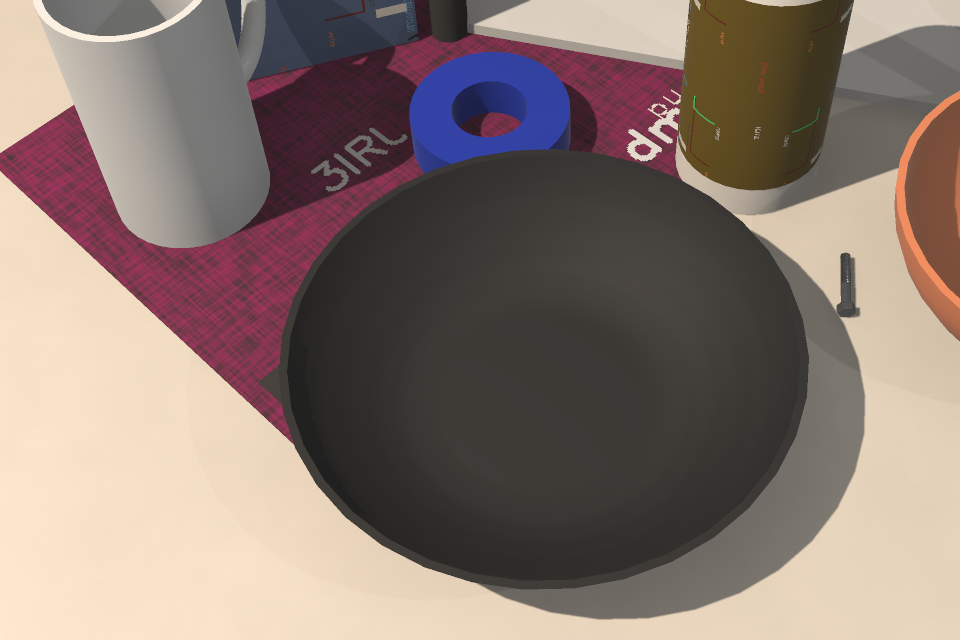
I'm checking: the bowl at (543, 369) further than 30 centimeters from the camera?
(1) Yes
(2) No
(1) Yes
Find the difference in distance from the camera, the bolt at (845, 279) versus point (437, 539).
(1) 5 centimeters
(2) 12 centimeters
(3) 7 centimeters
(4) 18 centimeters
(3) 7 centimeters
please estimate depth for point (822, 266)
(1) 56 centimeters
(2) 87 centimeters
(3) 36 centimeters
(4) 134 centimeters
(1) 56 centimeters
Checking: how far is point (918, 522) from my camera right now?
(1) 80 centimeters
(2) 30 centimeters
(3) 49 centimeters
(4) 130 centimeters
(3) 49 centimeters
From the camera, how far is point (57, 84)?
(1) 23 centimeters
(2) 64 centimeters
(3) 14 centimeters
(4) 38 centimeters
(2) 64 centimeters
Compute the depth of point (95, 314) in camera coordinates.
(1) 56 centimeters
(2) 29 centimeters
(1) 56 centimeters
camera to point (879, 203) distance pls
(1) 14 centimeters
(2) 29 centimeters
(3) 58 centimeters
(3) 58 centimeters
